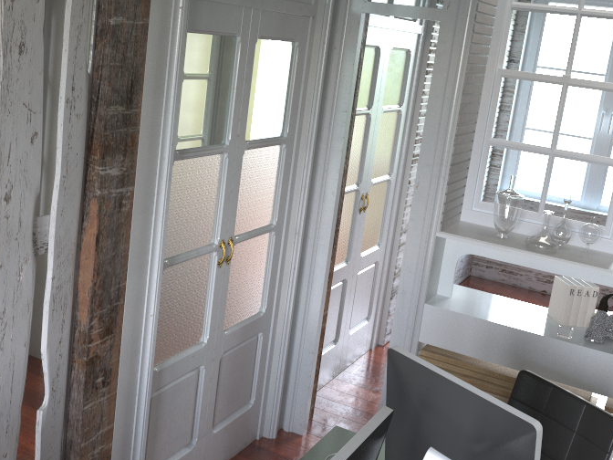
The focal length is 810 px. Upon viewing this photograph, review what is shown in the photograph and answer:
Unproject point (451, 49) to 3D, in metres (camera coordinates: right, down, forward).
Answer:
(0.63, -0.79, 3.53)

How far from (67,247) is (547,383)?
5.64 ft

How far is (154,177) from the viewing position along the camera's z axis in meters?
2.72

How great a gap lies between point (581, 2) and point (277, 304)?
196cm

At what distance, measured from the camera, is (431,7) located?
3544 mm

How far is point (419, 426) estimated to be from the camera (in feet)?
7.08

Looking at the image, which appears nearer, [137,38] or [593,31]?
[137,38]

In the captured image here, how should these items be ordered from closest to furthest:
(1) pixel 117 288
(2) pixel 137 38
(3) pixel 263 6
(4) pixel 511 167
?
1. (2) pixel 137 38
2. (1) pixel 117 288
3. (3) pixel 263 6
4. (4) pixel 511 167

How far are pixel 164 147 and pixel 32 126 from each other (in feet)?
1.89

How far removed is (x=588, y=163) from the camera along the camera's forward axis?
146 inches

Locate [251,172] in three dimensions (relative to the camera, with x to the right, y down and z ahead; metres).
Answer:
(-0.24, -0.25, 3.46)

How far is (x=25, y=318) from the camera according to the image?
2372 millimetres

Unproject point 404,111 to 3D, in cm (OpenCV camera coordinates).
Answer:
(61, -74, 504)

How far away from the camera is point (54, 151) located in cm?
434

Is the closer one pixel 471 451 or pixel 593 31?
pixel 471 451

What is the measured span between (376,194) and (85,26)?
2.88 meters

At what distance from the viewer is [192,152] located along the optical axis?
2.98 m

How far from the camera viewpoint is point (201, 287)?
3.29 metres

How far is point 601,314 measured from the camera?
11.9 ft

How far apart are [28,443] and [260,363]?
114cm

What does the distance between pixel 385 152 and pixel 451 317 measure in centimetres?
149

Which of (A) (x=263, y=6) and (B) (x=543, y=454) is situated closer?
(B) (x=543, y=454)

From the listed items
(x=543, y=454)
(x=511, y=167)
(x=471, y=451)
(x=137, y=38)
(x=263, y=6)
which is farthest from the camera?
(x=511, y=167)
